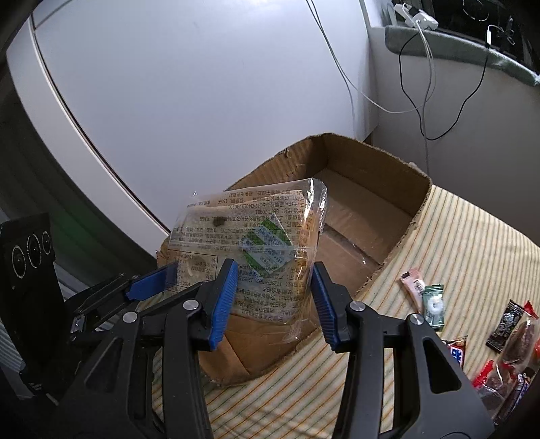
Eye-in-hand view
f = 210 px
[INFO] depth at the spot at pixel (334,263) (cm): 20
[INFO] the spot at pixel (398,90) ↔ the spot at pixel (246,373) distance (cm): 65
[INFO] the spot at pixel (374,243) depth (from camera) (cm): 20
